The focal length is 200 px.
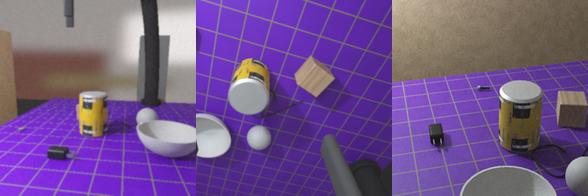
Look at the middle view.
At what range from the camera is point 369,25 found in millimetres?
427

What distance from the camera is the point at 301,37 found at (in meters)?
0.420

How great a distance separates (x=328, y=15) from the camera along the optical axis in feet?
1.336

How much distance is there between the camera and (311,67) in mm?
402

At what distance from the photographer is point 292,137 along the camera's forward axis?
0.548 meters

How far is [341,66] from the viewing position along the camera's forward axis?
461mm

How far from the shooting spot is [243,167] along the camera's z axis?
0.591m

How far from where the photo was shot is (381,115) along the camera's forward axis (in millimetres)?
538
